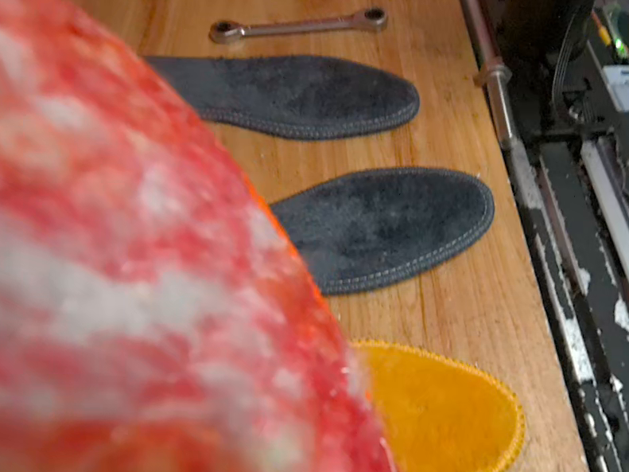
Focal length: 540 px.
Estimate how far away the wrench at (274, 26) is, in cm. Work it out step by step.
Real size ≈ 14.1 cm
Endpoints: (209, 32), (387, 18)
Size in the image = √((387 - 209)² + (32 - 18)²) = 179 px
Distance from the camera = focal length × real size / size in the image = 540 × 14.1 / 179 = 42.5 cm
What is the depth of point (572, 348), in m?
0.294
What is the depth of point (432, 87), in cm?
39.8
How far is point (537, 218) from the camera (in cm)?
34.1
